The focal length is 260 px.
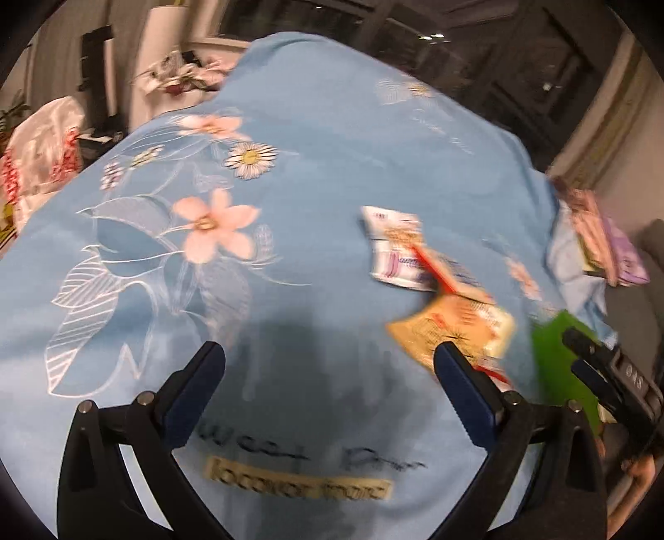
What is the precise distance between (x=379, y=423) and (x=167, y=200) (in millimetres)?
248

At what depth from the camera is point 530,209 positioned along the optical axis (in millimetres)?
519

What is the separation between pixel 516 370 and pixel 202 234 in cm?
35.5

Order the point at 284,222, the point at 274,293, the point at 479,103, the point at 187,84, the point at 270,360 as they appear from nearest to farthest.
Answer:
the point at 270,360
the point at 274,293
the point at 284,222
the point at 187,84
the point at 479,103

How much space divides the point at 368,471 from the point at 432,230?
312 millimetres

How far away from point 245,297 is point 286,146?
0.777 feet

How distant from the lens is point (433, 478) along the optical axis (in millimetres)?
122

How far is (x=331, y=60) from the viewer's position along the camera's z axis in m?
0.40

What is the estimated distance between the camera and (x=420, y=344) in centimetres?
18.4

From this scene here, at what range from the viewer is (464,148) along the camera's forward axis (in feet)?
1.56

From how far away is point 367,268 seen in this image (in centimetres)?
23.7

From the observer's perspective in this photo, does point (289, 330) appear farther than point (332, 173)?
No

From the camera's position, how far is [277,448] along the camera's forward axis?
11.3 centimetres

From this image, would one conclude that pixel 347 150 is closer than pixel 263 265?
No

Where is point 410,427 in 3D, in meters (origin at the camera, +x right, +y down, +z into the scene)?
(0.054, 0.108, 0.148)

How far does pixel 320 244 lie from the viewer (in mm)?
232

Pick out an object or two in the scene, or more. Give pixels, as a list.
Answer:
- grey sofa [647, 265]

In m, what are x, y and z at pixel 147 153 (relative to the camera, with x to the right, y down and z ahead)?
(-0.211, -0.134, 0.209)
